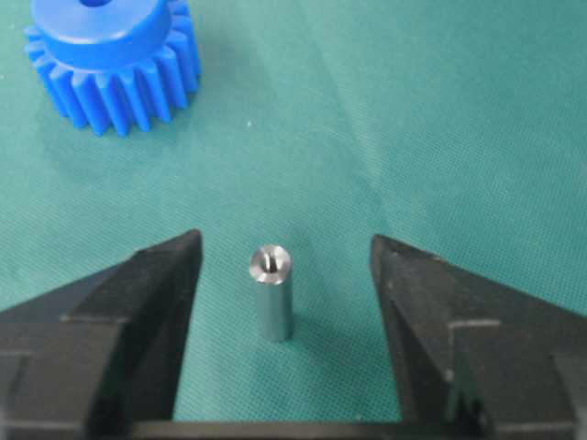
Operator: What's the range from the camera to the spot at pixel (27, 171)? A rough figure will do.
Robot: That's 0.23 m.
Operator: how far away is the spot at pixel (27, 171) from the spot at pixel (140, 209)
A rough figure will do.
Robot: I get 0.05 m.
Operator: I'm trying to figure out how much farther back the spot at pixel (522, 76) is than the spot at pixel (154, 318). Any idea? A rough figure will do.
Robot: It's 0.14 m deeper.
Operator: I'd like the distance from the camera to the spot at pixel (445, 129). A rough figure will do.
Robot: That's 0.24 m.
Operator: Tell me how far into the scene the spot at pixel (140, 209) sits, measured from the camera. A rough figure will do.
Robot: It's 0.23 m away.
Operator: Measure how far the spot at pixel (522, 76) and the spot at pixel (72, 104) are from each other. A rough figure will do.
Robot: Just about 0.19 m.
